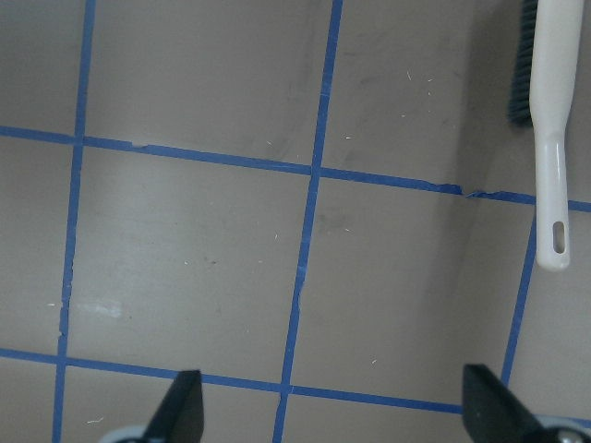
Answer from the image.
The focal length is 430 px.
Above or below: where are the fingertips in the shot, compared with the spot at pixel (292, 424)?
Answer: Above
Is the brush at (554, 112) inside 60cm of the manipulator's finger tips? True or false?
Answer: True
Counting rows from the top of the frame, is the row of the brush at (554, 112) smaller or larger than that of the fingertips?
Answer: Smaller
